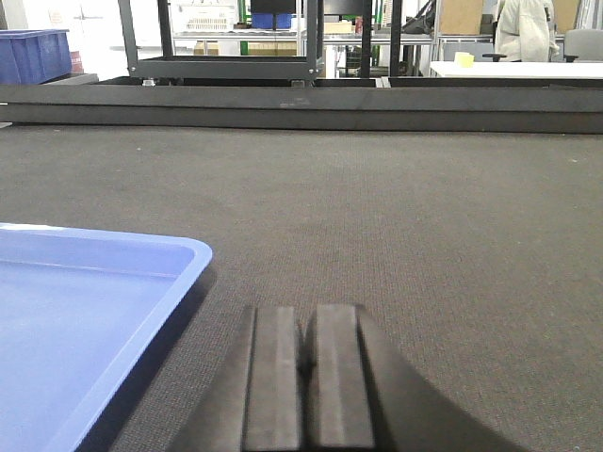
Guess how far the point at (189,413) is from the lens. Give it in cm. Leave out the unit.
28.3
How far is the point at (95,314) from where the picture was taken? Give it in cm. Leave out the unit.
37.1
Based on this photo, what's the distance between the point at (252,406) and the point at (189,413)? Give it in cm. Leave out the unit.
23.0
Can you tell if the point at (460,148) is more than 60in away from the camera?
no
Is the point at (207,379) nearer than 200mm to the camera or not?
no
